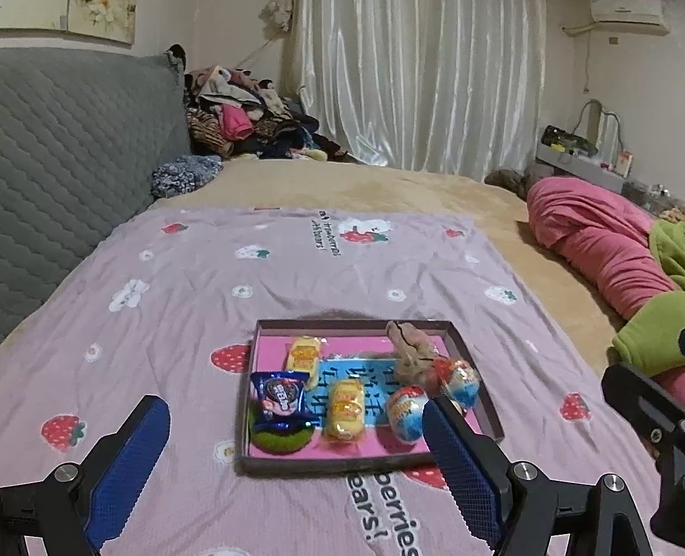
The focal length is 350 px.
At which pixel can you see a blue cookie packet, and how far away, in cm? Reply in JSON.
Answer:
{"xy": [281, 395], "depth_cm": 36.6}

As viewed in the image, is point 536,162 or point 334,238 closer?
point 334,238

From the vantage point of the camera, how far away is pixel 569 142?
2492 millimetres

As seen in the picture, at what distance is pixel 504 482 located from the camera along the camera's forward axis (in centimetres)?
6.8

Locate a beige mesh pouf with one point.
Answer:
(409, 352)

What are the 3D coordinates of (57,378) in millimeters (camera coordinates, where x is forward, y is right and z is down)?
(346, -393, 134)

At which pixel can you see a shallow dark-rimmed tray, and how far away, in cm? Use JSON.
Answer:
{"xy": [364, 465], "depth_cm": 33.1}

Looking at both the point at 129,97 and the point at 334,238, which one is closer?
the point at 334,238

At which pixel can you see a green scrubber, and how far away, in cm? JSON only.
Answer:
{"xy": [280, 439], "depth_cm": 34.1}

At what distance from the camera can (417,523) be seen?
27.8 centimetres

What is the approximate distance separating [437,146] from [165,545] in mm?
2892

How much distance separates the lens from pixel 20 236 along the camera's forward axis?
46.6 centimetres

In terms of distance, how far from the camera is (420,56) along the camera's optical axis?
224.2 cm

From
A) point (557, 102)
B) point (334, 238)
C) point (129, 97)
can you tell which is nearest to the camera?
point (334, 238)

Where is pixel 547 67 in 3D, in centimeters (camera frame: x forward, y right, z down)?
(234.3, 194.7, -195.2)

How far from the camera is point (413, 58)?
2.226 metres

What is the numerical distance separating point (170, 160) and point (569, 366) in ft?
4.887

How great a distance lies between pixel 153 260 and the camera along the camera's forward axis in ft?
2.100

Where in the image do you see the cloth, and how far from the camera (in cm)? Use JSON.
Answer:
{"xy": [193, 313], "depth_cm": 52.4}

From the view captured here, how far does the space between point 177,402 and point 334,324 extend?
253 millimetres

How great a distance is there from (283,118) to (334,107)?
2.131 ft

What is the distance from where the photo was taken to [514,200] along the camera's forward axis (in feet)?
4.801
